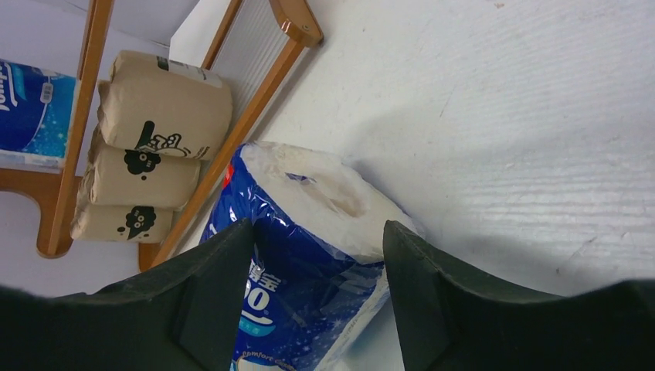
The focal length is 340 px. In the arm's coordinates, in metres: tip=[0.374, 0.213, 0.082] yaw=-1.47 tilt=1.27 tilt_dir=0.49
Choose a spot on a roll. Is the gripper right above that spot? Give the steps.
Roll: pixel (309, 194)
Spot straight below the gripper: (318, 226)
Offset right in the image ≈ -0.004 m
Offset up in the image ≈ 0.014 m
Image right, in the arm's axes = (cos(yaw), sin(yaw)) = (cos(-1.47), sin(-1.47)) = (0.101, -0.995)
Image up, in the arm's axes = (-sin(yaw), cos(yaw)) = (0.995, 0.101)
Move = offset right · image right + offset up · image up = -0.004 · (0.101, -0.995) + 0.014 · (0.995, 0.101) = (0.014, 0.005) m
Target = tip + move = (0.374, 0.213) + (0.014, 0.005) = (0.388, 0.218) m
Length of the move = √(0.014² + 0.005²) = 0.015 m
Lined up (within 0.02 m)? 0.015 < 0.02, so yes
